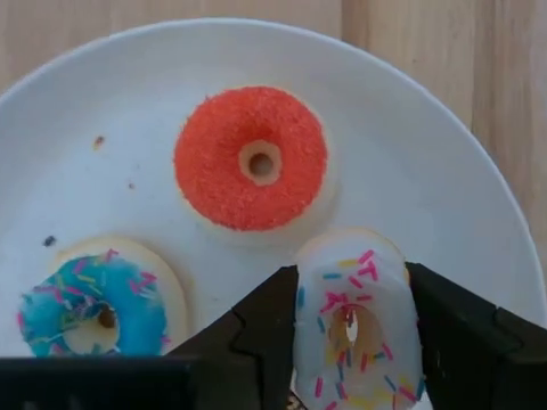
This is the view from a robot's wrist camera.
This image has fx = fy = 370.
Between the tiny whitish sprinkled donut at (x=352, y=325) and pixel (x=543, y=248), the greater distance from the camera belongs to pixel (x=543, y=248).
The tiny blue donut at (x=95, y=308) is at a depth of 11.6 centimeters.
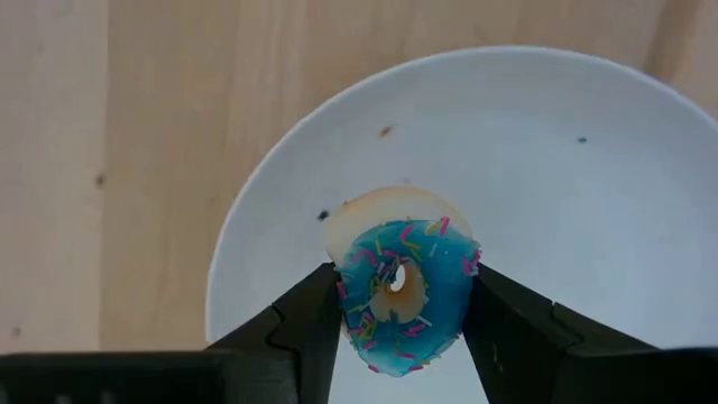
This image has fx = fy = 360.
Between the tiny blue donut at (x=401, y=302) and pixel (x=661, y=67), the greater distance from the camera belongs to pixel (x=661, y=67).
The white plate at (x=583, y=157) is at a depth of 12.5 centimeters.
